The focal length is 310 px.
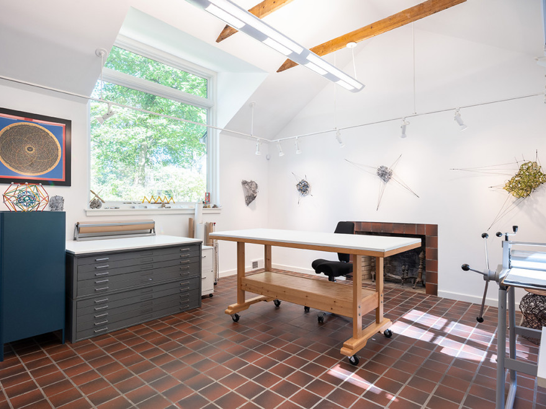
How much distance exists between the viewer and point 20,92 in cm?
330

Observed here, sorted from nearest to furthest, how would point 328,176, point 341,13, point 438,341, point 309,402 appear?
1. point 309,402
2. point 438,341
3. point 341,13
4. point 328,176

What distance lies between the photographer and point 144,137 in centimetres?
463

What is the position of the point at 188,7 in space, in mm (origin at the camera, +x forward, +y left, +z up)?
(3470, 936, 2182)

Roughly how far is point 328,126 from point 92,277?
427 centimetres

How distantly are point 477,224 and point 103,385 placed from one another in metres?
4.38

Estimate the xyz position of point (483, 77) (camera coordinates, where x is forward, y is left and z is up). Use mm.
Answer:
(4031, -2701, 1628)

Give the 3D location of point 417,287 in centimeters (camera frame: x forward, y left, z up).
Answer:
(486, -223, -128)

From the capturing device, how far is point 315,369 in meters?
2.44

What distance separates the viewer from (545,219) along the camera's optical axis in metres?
3.61

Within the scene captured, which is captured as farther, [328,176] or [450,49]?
[328,176]

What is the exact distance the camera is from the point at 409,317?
3.57m

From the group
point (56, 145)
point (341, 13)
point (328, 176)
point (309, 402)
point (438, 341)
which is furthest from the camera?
point (328, 176)

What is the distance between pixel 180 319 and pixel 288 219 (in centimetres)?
304

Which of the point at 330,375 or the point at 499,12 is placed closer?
the point at 330,375

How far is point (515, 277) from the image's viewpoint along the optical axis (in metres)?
1.71

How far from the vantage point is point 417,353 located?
2703 millimetres

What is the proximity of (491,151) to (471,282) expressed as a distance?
5.60 ft

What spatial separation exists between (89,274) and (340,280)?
3.77m

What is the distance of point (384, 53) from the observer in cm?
491

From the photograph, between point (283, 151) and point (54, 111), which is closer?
point (54, 111)

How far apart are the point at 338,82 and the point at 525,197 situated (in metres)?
2.61

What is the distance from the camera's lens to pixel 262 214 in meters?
6.28
